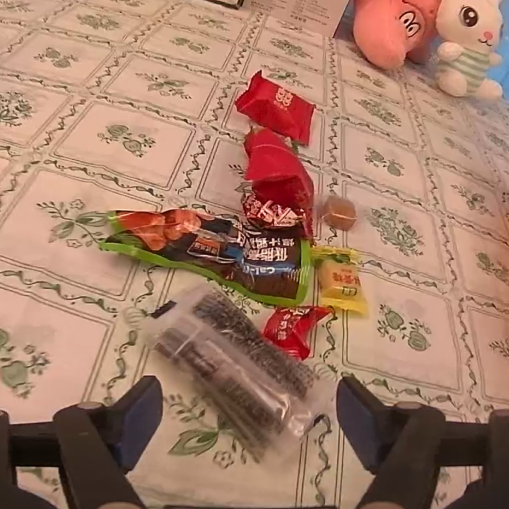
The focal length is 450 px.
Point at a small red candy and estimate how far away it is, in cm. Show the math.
Pixel: (293, 329)
Edges: (273, 313), (311, 332)
Apparent size = sqrt((311 - 273)^2 + (332 - 313)^2) = 42 px
True size: about 2.1 cm
Depth = focal length * true size / apparent size = 450 * 2.1 / 42 = 22.5 cm
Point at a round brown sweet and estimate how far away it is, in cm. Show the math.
Pixel: (339, 212)
Edges: (321, 206), (356, 219)
Apparent size = sqrt((356 - 321)^2 + (219 - 206)^2) = 37 px
True size: about 2.5 cm
Depth = focal length * true size / apparent size = 450 * 2.5 / 37 = 30.4 cm
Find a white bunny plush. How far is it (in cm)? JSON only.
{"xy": [468, 39], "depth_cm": 49.4}
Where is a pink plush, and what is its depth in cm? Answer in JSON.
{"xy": [394, 9], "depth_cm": 50.0}
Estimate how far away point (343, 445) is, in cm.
20.5
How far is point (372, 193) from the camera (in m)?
0.339
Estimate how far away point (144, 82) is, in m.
0.341
